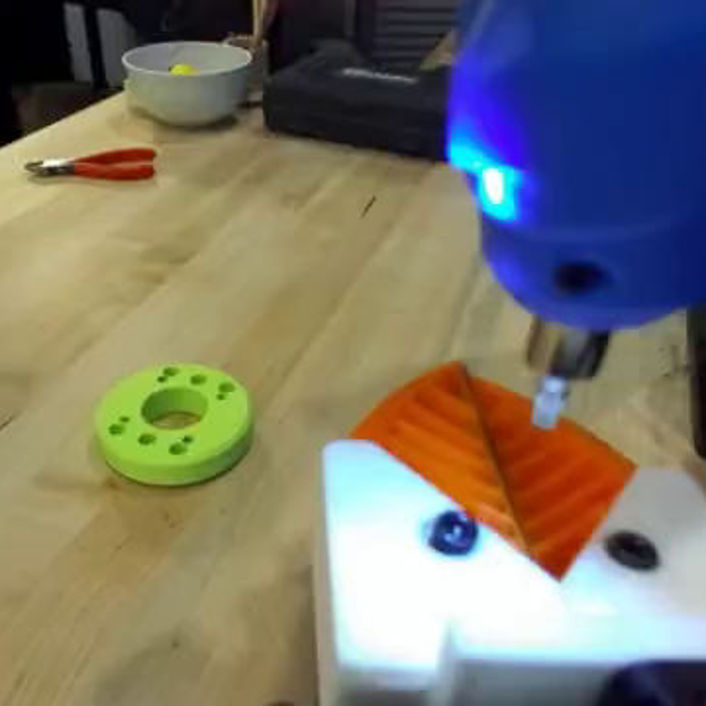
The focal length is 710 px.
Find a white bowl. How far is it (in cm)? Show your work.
Location: (187, 99)
Endpoints: (126, 84), (246, 84)
Size in the image = 246 − 126 = 120 px
Real size ≈ 13.7 cm
Depth = focal length × real size ÷ size in the image = 710 × 13.7 ÷ 120 = 81.1 cm
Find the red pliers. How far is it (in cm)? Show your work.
Location: (122, 165)
Endpoints: (28, 163), (151, 163)
Size in the image = 151 − 28 = 123 px
Real size ≈ 12.6 cm
Depth = focal length × real size ÷ size in the image = 710 × 12.6 ÷ 123 = 72.7 cm
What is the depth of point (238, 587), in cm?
33.6
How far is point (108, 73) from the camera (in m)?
2.772
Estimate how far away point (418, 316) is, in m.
0.528
